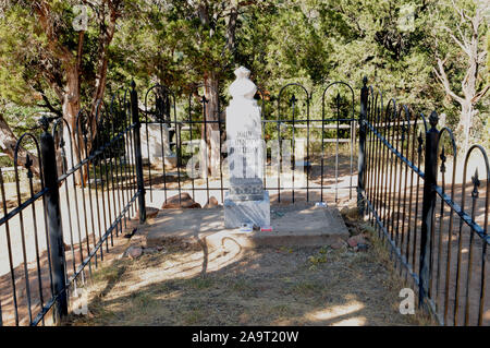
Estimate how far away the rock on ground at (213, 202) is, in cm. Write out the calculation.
Edge pixels: (203, 205), (220, 205)
True size: about 28.0 cm
Apparent size = 220 - 203 = 17 px
Focal length: about 480 px
Distance = focal length * true size / apparent size = 480 * 28.0 / 17 = 790.6 cm
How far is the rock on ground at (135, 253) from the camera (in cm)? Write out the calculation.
Edge pixels: (126, 252), (143, 252)
True size: about 21.2 cm
Apparent size = 143 - 126 = 17 px
Distance = focal length * true size / apparent size = 480 * 21.2 / 17 = 598.6 cm
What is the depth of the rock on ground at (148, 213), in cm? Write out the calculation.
Edge pixels: (136, 212), (158, 212)
True size: about 34.9 cm
Apparent size = 158 - 136 = 22 px
Distance = focal length * true size / apparent size = 480 * 34.9 / 22 = 761.5 cm
